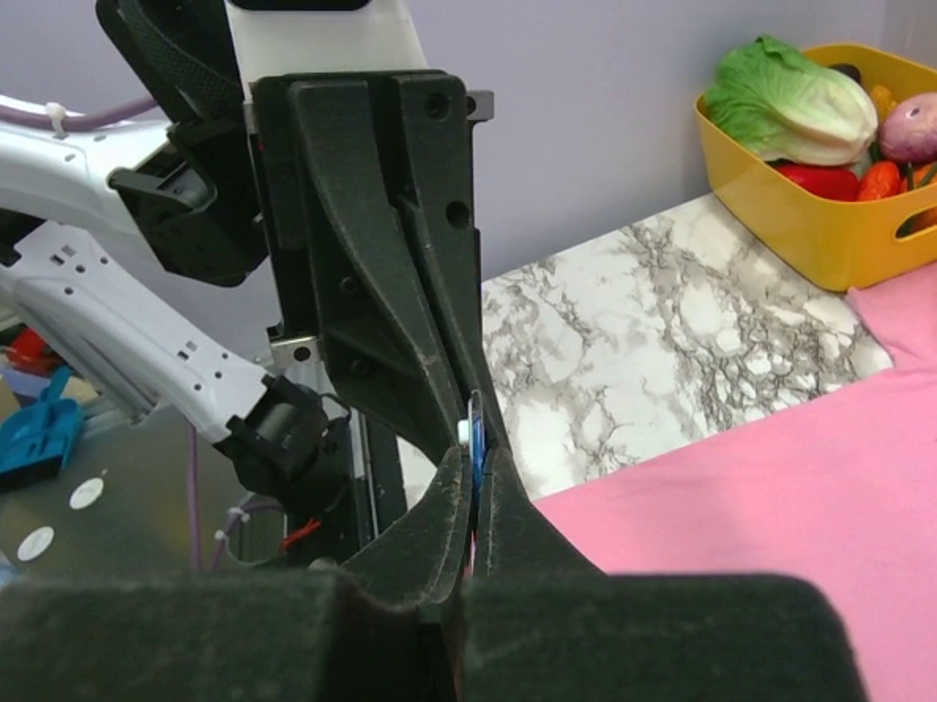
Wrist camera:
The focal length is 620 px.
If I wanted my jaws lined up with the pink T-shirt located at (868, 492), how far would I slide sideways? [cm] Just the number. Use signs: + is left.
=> -28
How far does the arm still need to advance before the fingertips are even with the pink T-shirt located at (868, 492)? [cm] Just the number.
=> 15
